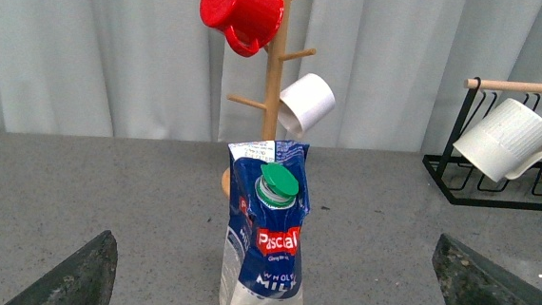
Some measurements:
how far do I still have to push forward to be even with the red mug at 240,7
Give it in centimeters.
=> 35.2 cm
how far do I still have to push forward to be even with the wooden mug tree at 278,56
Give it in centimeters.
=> 40.8 cm
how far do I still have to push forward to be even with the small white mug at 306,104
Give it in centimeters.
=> 41.6 cm
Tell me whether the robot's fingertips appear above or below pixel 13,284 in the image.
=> above
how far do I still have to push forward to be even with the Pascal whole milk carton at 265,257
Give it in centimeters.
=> 13.1 cm
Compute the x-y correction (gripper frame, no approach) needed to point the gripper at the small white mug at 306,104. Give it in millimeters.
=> right 84 mm, down 106 mm
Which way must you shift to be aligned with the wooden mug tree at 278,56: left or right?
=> right
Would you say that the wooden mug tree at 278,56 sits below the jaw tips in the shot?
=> no
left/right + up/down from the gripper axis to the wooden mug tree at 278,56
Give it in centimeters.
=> right 4.1 cm, down 4.1 cm
